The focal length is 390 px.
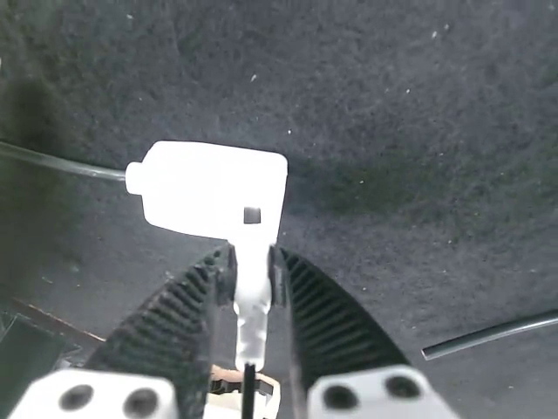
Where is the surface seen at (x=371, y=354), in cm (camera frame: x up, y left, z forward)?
(-3.3, -2.1, 8.6)

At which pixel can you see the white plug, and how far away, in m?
(210, 187), 0.132 m

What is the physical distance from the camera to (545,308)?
0.176 metres

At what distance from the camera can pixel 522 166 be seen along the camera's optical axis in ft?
0.423

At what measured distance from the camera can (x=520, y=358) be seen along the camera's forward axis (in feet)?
0.667

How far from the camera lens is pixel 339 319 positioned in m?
0.097

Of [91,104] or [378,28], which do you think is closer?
[378,28]

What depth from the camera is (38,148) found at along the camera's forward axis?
0.489 feet

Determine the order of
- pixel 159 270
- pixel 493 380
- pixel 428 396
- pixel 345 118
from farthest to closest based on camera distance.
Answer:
pixel 493 380 > pixel 159 270 > pixel 345 118 > pixel 428 396

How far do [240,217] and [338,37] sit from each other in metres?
0.063

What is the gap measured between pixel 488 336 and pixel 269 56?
0.165 metres

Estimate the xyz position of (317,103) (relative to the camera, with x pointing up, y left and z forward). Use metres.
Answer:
(0.031, -0.014, 0.123)

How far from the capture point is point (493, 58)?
108mm

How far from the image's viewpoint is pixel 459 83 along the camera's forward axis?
0.372 ft

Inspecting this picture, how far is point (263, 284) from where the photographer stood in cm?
12.9

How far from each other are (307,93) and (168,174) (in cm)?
5.3

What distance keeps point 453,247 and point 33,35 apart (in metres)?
0.163

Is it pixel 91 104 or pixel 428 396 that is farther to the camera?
pixel 91 104
